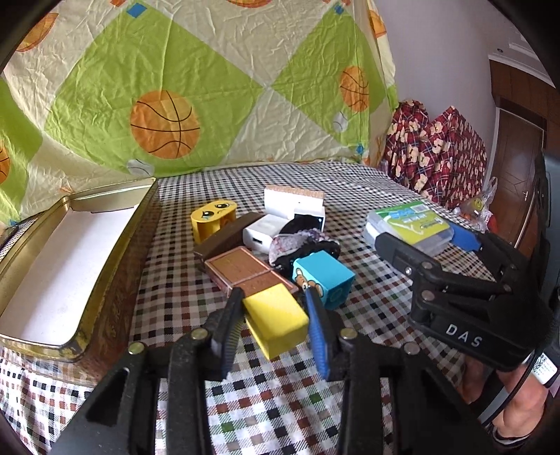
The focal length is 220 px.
Camera distance of the yellow block @ (277, 320)? Roughly 10 cm.
Checking: how far is the spot at pixel (456, 226) from my camera right now? That's 14 cm.
Between the white box @ (293, 203) and the blue bear cube @ (324, 278), what's the distance? Roughly 14 cm.
Less than 32 cm between the lens and the yellow face holder @ (213, 219)? Return a boolean. true
How far is the yellow block @ (277, 320) from the yellow face holder @ (213, 219)? Just about 15 cm.
need distance the brown chocolate-like bar @ (244, 271) to the basketball-print sheet @ (195, 88) It's about 41 cm.
Need the farther of the brown chocolate-like bar @ (244, 271) and the white box @ (293, 203) from the camera. Probably the white box.
How much distance separates the camera from the spot at pixel (301, 329)? Estimated at 10 cm.
